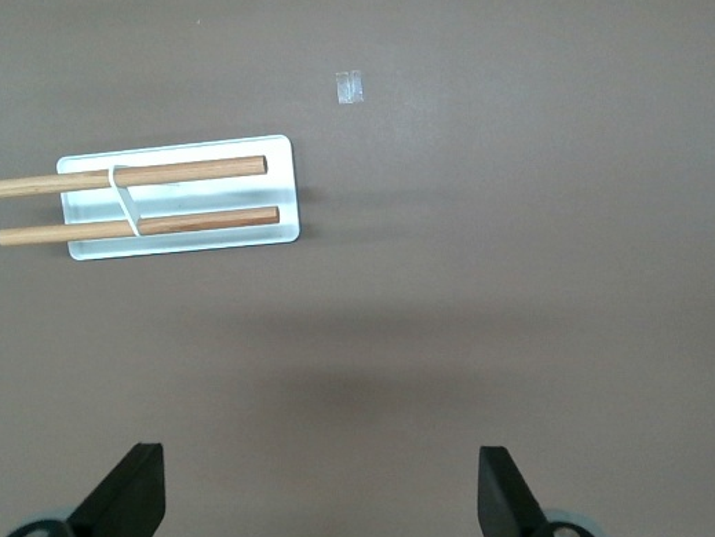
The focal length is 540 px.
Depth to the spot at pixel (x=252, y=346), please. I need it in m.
around 0.557 m
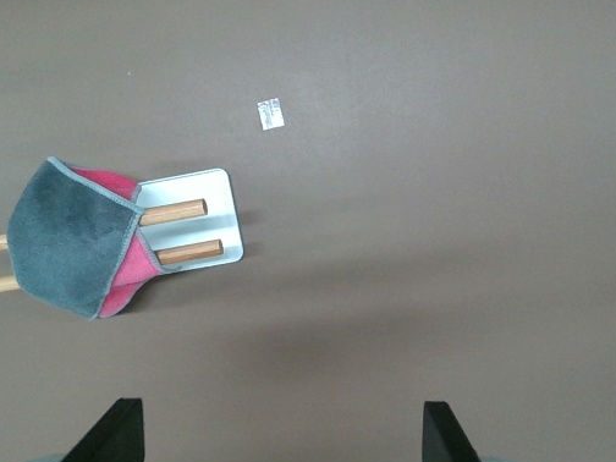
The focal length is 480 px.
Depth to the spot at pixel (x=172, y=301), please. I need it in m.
around 0.549 m
